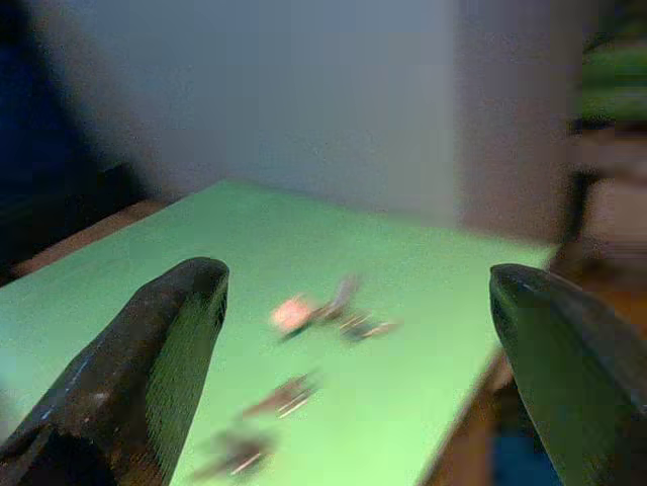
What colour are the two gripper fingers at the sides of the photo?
Black or very dark
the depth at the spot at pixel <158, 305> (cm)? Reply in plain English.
The camera is 7.1 cm from the spot at pixel <158, 305>.
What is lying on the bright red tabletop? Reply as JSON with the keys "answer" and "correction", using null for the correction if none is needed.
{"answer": "A few small, blurry objects, one of them pinkish-orange", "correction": "The tabletop is green, not bright red."}
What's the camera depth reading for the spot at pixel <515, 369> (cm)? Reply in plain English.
It's about 8.9 cm away.
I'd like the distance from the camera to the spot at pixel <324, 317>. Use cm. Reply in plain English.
43.1 cm, roughly.
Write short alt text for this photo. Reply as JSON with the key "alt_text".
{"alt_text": "Blurry view between two gripper fingers of a few small objects scattered on a flat surface in front of a plain pale backdrop."}
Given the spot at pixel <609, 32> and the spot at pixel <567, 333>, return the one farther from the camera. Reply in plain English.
The more distant is the spot at pixel <609, 32>.
